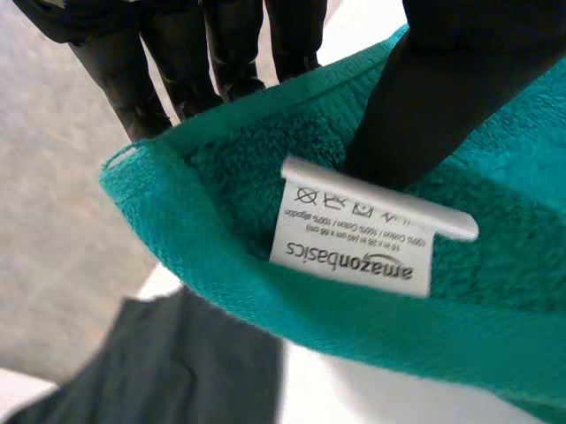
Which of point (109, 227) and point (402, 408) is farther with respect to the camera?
point (109, 227)

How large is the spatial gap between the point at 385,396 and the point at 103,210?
19.91 inches

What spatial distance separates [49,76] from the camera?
48.4cm

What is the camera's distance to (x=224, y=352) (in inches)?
9.35

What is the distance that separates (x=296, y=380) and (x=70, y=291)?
1.534 feet

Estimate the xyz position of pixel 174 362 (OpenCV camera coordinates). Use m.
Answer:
(-0.078, 0.105, 0.246)

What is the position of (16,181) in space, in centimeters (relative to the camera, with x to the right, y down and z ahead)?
(-37.9, -4.7, 48.8)

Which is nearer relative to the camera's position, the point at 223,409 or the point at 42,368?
the point at 223,409

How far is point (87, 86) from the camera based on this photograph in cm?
50.8

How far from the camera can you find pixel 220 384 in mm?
225

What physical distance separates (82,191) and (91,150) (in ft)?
0.210

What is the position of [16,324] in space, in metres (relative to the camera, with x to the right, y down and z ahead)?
(-0.403, 0.166, 0.518)

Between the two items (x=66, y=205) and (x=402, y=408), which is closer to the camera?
(x=402, y=408)

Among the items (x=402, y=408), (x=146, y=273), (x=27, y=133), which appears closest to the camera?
(x=402, y=408)

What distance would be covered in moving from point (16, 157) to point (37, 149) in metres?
0.028

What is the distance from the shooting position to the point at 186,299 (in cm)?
26.8

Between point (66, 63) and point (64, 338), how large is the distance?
0.423 m

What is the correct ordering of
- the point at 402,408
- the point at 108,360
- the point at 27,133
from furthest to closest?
the point at 27,133
the point at 108,360
the point at 402,408

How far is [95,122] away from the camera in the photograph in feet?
1.711

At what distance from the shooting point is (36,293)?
52.4cm

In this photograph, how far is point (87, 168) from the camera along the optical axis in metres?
0.528

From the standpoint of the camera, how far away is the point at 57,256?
0.529 meters

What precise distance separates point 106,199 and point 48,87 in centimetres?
17.6
